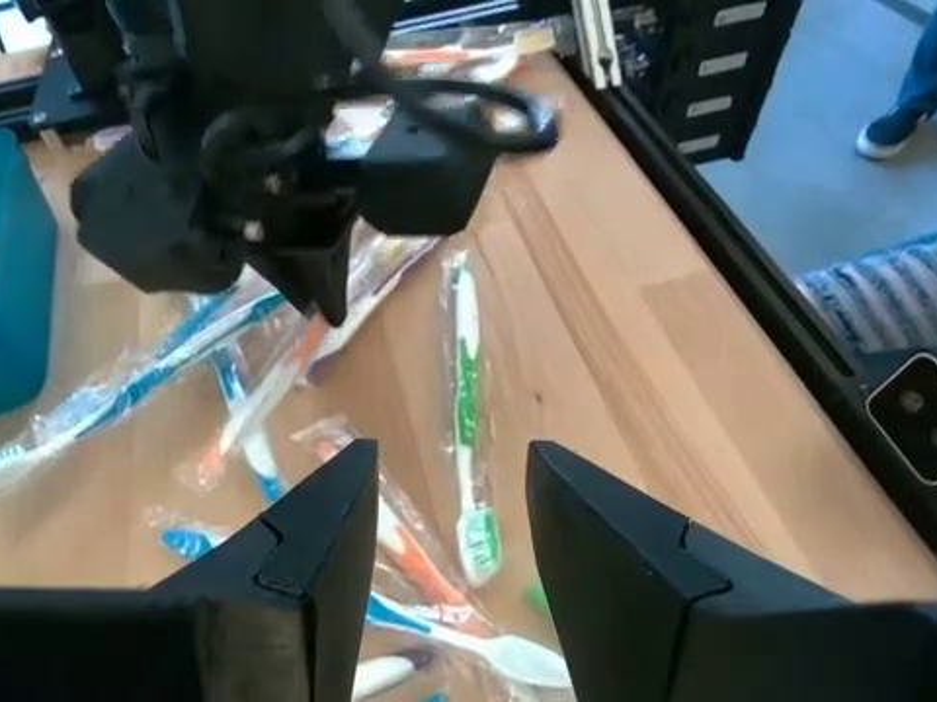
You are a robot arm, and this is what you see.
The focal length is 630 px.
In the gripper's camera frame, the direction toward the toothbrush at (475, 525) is down.
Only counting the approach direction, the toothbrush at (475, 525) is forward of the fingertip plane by 0.137 m.
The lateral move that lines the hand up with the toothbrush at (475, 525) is 0.026 m right.
